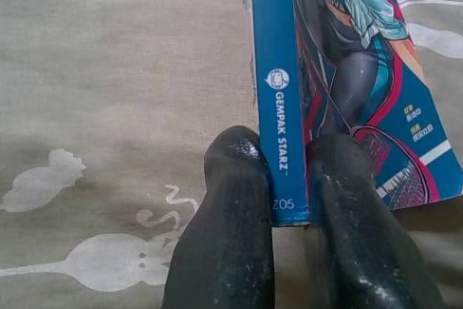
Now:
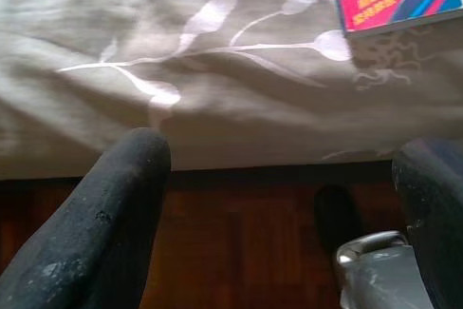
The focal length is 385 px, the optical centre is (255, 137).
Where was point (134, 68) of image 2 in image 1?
out of view
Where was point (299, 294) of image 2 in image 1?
out of view
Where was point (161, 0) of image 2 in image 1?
out of view
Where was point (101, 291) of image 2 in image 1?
on the gripper
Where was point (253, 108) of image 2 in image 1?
out of view
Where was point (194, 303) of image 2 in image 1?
out of view
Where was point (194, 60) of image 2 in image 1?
out of view
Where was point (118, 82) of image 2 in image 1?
out of view
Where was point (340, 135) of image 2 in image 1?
out of view
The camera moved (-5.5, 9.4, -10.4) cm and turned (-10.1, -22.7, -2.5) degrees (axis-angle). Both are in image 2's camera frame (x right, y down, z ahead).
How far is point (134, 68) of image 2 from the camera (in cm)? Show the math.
Same point in image 1: out of view, so can't triangulate
Depth by eye: about 27.4 cm
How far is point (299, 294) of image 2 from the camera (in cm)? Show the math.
Same point in image 1: out of view, so can't triangulate
Depth by eye: about 73.4 cm
